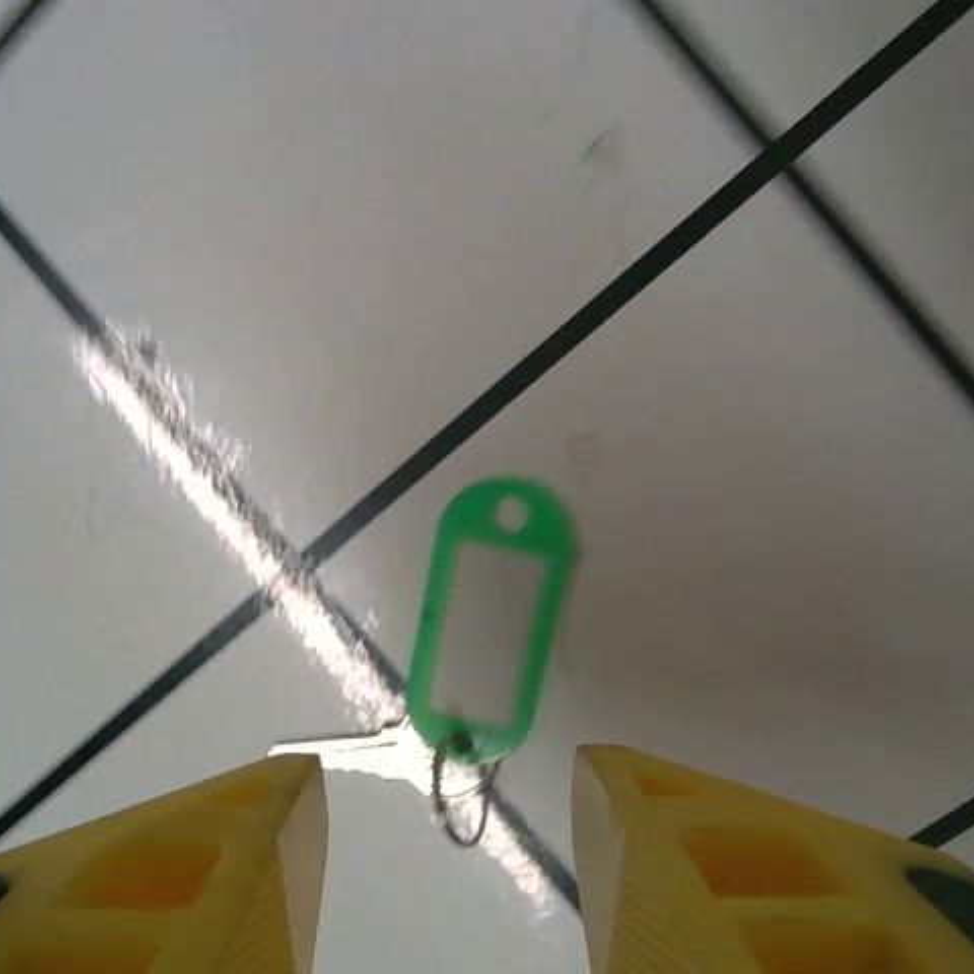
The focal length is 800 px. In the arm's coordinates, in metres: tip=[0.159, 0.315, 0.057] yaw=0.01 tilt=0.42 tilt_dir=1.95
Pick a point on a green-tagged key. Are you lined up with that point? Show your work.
Green-tagged key: pixel (485, 630)
Spot straight below the gripper: (486, 680)
Error right in the image ~ 0.000 m
Error up in the image ~ 0.009 m
Image right, in the arm's axes = (cos(yaw), sin(yaw)) = (cos(0.01), sin(0.01)) = (1.000, 0.010)
Image up, in the arm's axes = (-sin(yaw), cos(yaw)) = (-0.010, 1.000)
Move = error right * image right + error up * image up = 0.000 * (1.000, 0.010) + 0.009 * (-0.010, 1.000) = (0.000, 0.009) m
New position = tip + move = (0.159, 0.315) + (0.000, 0.009) = (0.159, 0.324) m
Length of the move = sqrt(0.000**2 + 0.009**2) = 0.009 m
Lined up (within 0.02 m)? 0.009 < 0.02, so yes
